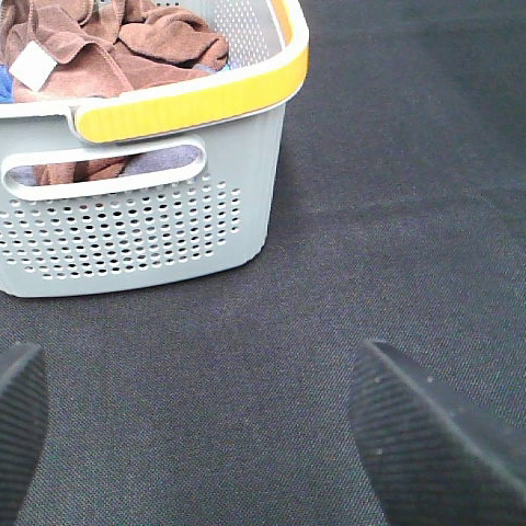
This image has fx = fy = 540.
From the wrist camera, does the grey perforated basket @ (124, 235) show up left or right of the gripper?
=> left
Estimate the camera's range to the grey perforated basket @ (124, 235).
=> 0.379m
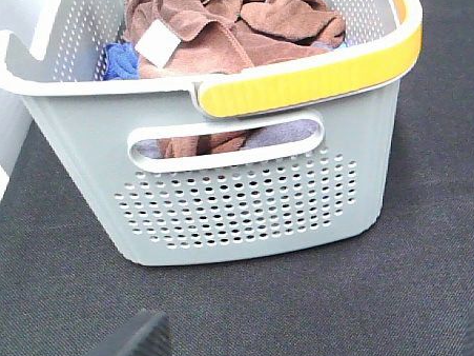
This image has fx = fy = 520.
From the wrist camera, does the small white tag show up left or right of the gripper?
=> left
Estimate the camera's range to the grey perforated basket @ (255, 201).
=> 0.381m
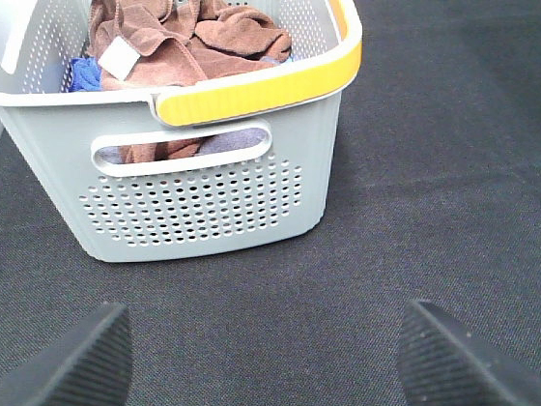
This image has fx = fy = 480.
From the wrist camera, does the grey basket @ (198, 204) show up left or right of the gripper?
=> left
Estimate the camera's range to the grey basket @ (198, 204).
=> 0.377m
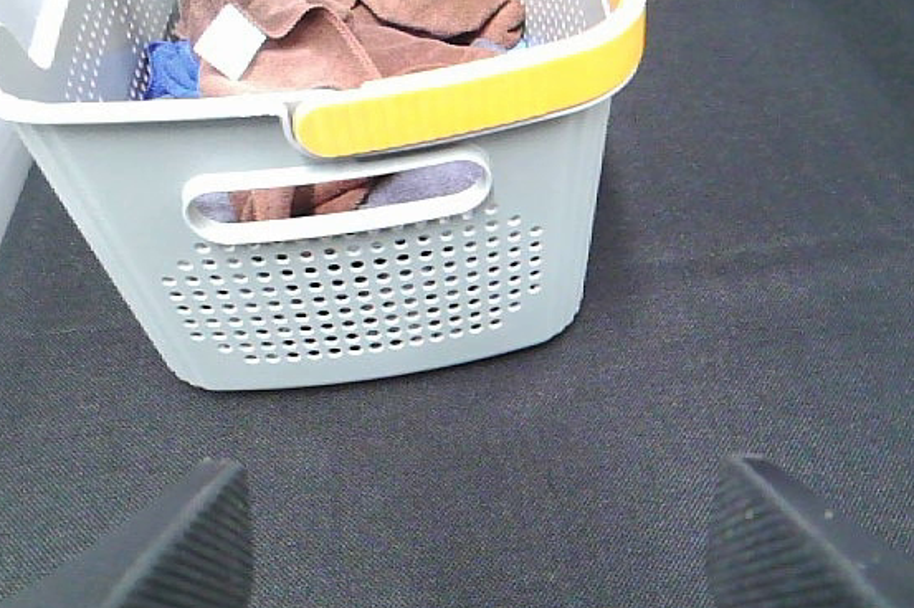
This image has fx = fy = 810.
From the wrist camera, does the grey basket @ (364, 281) show up left or right of the gripper?
=> left
Estimate the camera's range to the grey basket @ (364, 281).
=> 0.372m
